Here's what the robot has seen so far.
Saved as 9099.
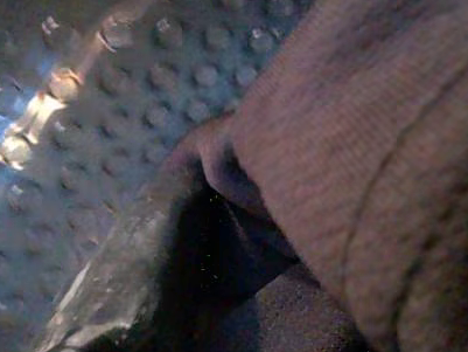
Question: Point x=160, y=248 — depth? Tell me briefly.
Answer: 6.5 cm, roughly.

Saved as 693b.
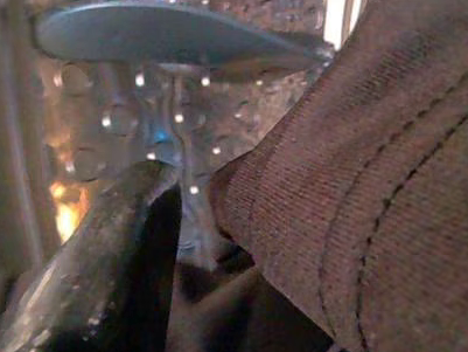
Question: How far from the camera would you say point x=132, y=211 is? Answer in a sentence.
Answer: It's about 7.2 cm away.

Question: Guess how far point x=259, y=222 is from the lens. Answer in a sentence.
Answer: I'd say 7.9 cm.

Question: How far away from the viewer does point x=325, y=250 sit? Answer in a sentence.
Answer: The depth is 6.3 cm.

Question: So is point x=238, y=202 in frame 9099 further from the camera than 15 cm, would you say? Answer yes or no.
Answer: No.

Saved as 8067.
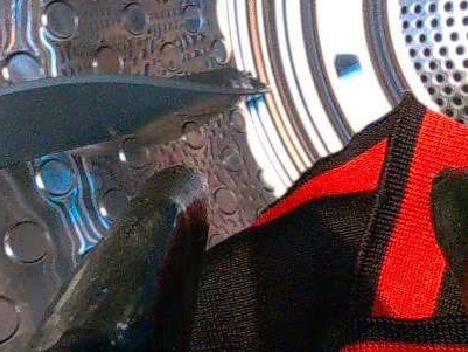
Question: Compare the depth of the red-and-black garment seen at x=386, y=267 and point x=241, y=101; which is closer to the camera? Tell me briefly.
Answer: Closer: the red-and-black garment seen at x=386, y=267

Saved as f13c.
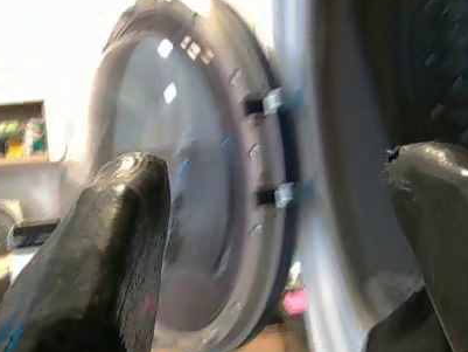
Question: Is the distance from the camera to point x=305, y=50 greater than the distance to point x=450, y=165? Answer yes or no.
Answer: Yes.

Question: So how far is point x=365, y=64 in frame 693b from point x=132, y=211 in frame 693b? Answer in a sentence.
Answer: It comes to 4.2 cm.

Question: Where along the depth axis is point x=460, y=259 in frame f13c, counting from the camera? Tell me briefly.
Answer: About 7.3 cm.

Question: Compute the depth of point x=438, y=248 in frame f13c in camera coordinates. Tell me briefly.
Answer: 8.0 cm or so.

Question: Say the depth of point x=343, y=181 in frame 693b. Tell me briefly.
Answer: Roughly 6.4 cm from the viewpoint.

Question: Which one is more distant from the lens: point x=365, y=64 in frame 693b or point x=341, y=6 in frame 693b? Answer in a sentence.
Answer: That's point x=341, y=6 in frame 693b.

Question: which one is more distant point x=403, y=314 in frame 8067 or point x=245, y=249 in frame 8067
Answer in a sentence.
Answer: That's point x=245, y=249 in frame 8067.

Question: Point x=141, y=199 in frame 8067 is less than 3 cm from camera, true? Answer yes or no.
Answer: No.

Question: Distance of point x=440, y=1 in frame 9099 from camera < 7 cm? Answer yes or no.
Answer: Yes.

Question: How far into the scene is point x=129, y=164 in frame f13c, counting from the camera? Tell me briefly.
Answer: 8.4 cm.

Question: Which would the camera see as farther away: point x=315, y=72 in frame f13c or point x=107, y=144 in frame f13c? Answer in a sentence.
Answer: Point x=107, y=144 in frame f13c is the farther one.

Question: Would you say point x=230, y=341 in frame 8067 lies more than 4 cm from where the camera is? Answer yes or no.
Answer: Yes.

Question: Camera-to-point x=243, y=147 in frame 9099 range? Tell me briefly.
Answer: Depth: 6.3 cm.

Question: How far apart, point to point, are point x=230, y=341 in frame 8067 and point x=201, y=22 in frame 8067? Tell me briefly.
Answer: Estimated: 36.7 cm.

